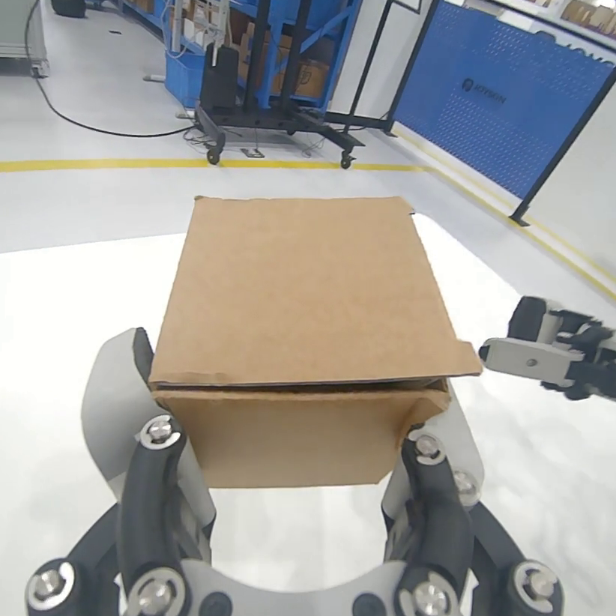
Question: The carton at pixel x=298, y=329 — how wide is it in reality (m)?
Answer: 0.084m

